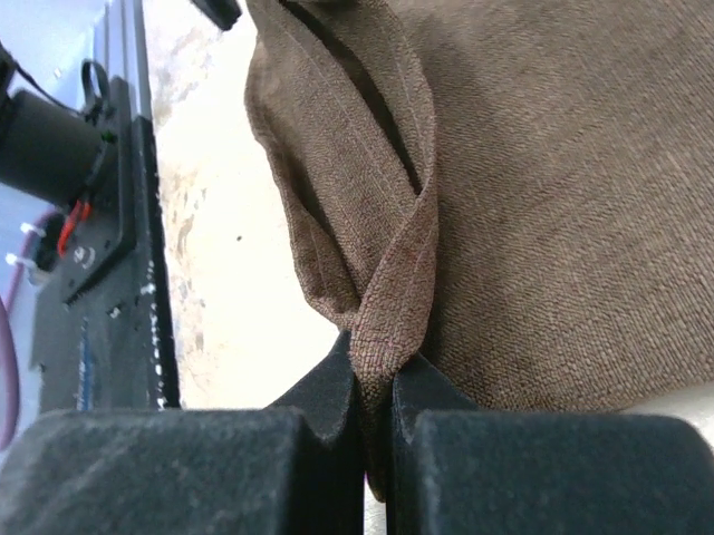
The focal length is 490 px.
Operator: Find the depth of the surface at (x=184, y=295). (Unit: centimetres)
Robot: The camera is 24.7 centimetres from the surface at (x=184, y=295).
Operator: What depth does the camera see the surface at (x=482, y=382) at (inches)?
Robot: It's roughly 5.0 inches from the lens.
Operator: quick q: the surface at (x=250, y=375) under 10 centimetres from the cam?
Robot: No
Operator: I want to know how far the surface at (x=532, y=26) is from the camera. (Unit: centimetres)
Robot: 15.4 centimetres, roughly.
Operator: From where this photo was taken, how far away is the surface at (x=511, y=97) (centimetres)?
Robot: Around 15.2 centimetres.
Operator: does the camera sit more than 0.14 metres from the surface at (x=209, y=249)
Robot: Yes
